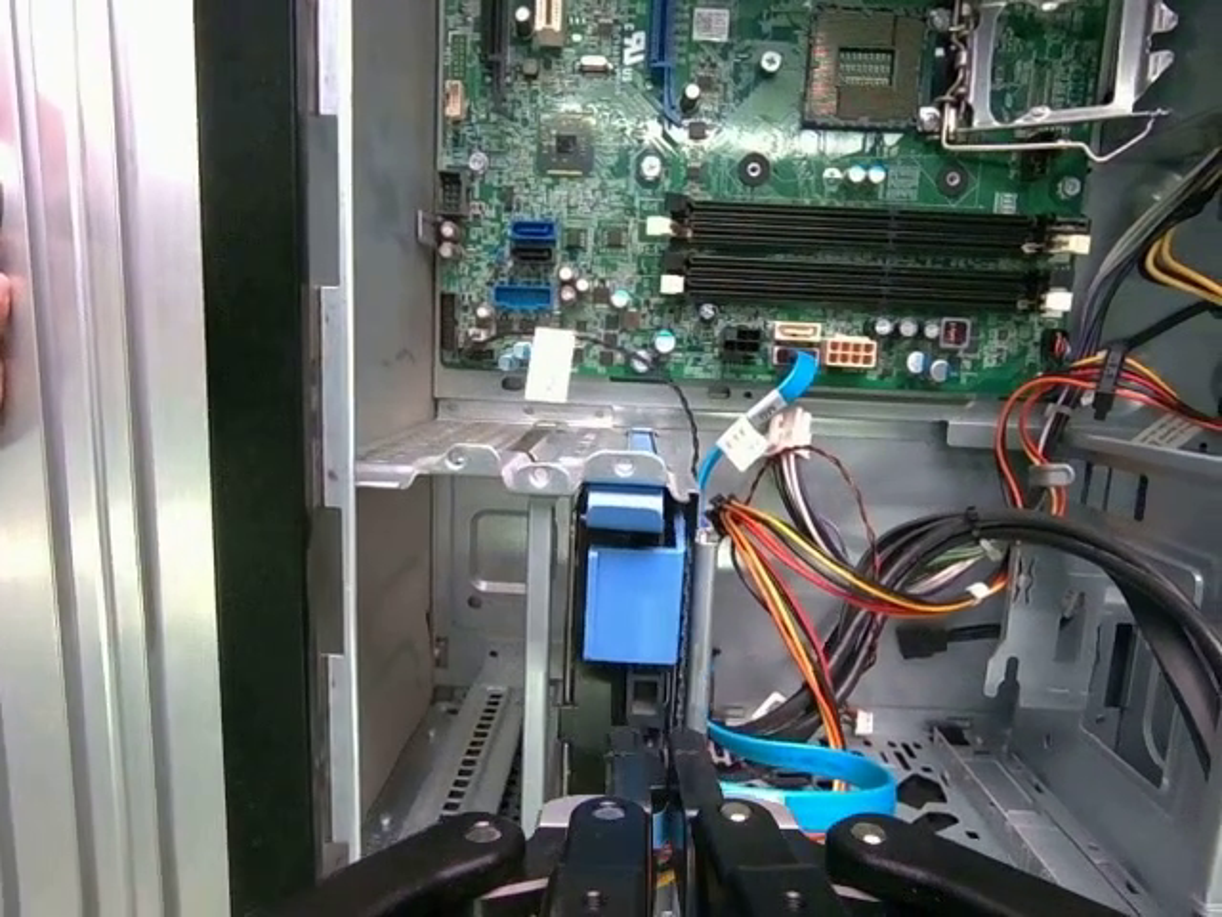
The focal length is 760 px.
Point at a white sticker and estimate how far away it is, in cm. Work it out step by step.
Location: (548, 373)
Edge pixels: (545, 400), (554, 330)
Apparent span = √((554 - 545)² + (400 - 330)²) = 71 px
Actual span ≈ 2.3 cm
Depth = focal length · actual span / apparent span = 760 · 2.3 / 71 = 24.6 cm
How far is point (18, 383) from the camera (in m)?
0.323
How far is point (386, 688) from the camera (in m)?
0.253
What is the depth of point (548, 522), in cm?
16.7
